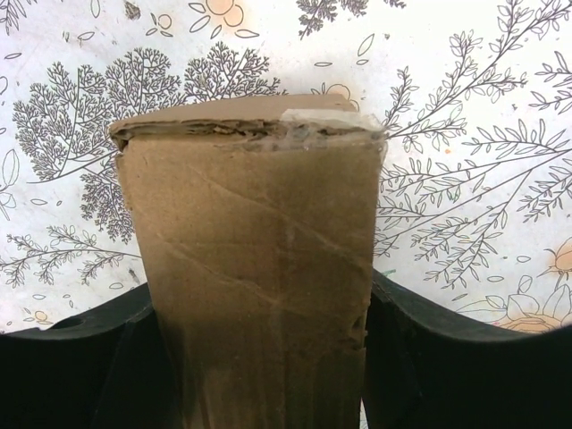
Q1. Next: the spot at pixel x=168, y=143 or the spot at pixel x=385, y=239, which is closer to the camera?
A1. The spot at pixel x=168, y=143.

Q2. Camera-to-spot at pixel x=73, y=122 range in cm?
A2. 16.2 cm.

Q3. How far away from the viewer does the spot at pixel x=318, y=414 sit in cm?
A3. 8.9 cm.

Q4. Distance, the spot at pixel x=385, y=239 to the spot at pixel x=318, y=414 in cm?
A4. 9.8 cm.

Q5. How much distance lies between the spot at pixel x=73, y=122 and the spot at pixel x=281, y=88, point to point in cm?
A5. 9.9 cm.

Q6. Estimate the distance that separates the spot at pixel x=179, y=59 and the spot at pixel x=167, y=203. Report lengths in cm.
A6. 10.0 cm.

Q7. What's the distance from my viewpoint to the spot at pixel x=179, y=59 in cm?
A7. 14.7 cm.

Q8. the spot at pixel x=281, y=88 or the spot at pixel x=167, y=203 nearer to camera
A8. The spot at pixel x=167, y=203.

